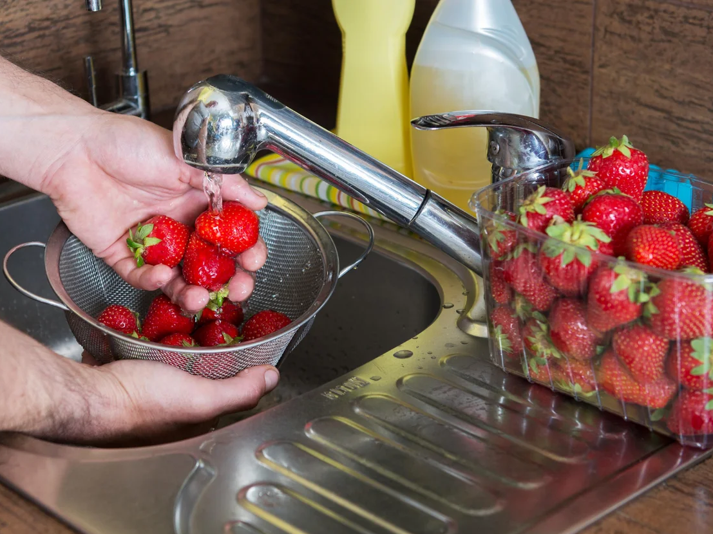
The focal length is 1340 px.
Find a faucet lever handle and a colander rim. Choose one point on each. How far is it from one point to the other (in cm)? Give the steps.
Faucet lever handle: at (507, 139), depth ≈ 90.3 cm
Colander rim: at (290, 328), depth ≈ 88.9 cm
Gap across the image ≈ 19.3 cm
Depth gap = 90.3 - 88.9 = 1.4 cm
Total distance = √(gap across the image² + depth gap²) = √(19.3² + 1.4²) = 19.4 cm
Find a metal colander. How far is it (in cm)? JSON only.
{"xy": [275, 291], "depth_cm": 102.7}
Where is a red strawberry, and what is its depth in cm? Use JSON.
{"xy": [688, 311], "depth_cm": 73.7}
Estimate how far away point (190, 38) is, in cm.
128.9
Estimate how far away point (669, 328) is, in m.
0.74
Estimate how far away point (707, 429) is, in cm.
77.1
